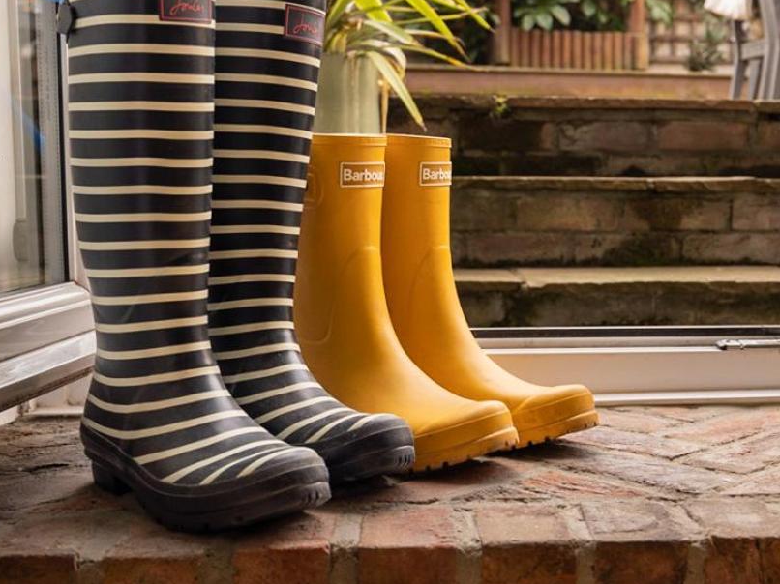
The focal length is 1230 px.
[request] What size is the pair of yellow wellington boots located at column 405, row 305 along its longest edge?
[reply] About 259 mm.
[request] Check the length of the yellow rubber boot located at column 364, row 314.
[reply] around 252 mm
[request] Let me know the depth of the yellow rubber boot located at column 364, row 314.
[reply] Its depth is about 884 mm.
